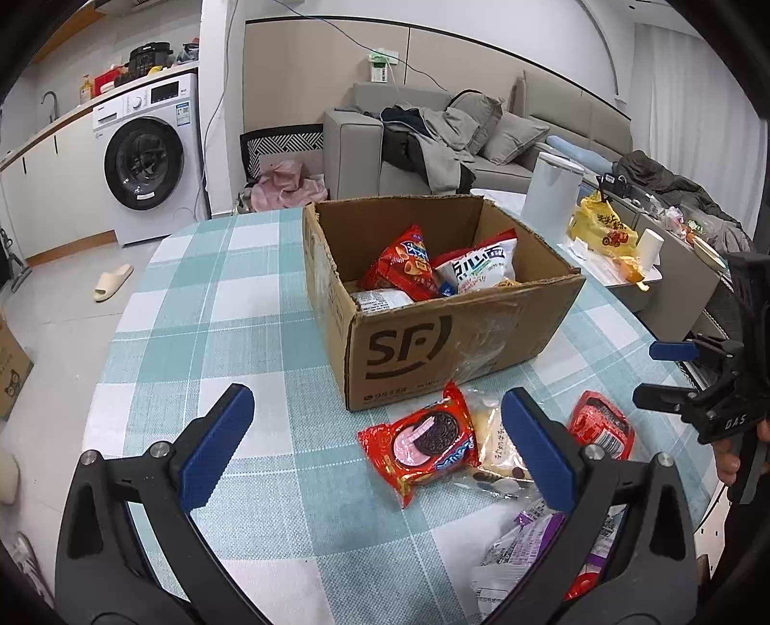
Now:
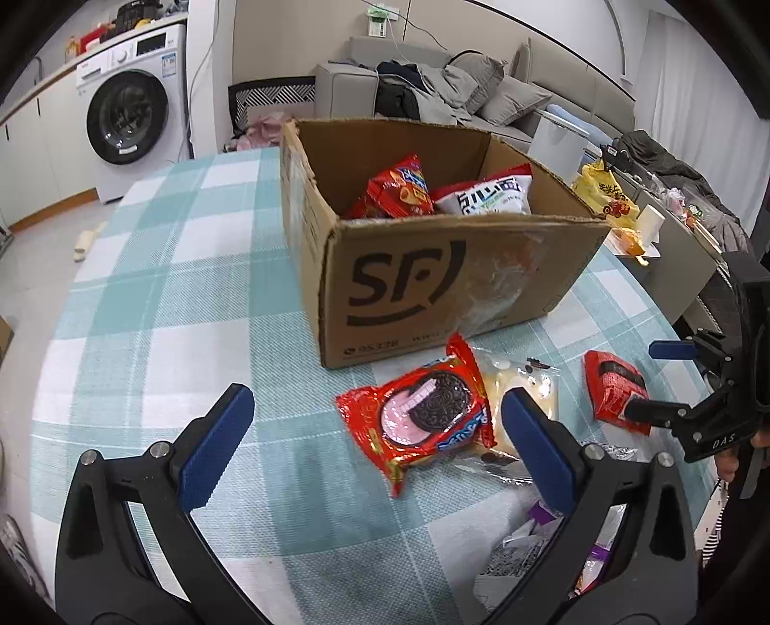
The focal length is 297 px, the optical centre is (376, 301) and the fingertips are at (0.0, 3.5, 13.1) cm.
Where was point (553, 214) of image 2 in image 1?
[526, 281]
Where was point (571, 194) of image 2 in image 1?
[551, 252]
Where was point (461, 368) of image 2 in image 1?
[454, 408]
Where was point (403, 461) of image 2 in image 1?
[410, 478]
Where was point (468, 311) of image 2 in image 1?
[461, 362]
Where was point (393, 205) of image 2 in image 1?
[399, 277]
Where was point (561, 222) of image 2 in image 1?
[533, 287]
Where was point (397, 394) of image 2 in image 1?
[405, 429]
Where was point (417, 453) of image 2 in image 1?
[420, 472]
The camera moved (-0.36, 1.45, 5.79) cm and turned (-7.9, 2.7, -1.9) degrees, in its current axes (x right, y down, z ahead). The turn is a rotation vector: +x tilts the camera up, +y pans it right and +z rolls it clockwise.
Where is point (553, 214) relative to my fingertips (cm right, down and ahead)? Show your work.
Same point in image 1: (526, 281)
Lens distortion: too large to triangulate
Estimated depth ≈ 24.5 cm
Right of the camera ≈ 17.3 cm
Down from the camera ≈ -8.5 cm
Offset = (right, down, depth) - fingertips = (17.3, -8.5, 24.5) - (0.0, 3.5, 13.1) = (17.3, -12.0, 11.4) cm
Between the fingers? no
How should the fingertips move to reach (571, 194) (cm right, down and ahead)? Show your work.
Same point in image 1: (551, 252)
Lens distortion: too large to triangulate
Estimated depth ≈ 22.1 cm
Right of the camera ≈ 18.2 cm
Down from the camera ≈ -9.9 cm
Offset = (right, down, depth) - fingertips = (18.2, -9.9, 22.1) - (0.0, 3.5, 13.1) = (18.2, -13.4, 9.0) cm
Between the fingers? no
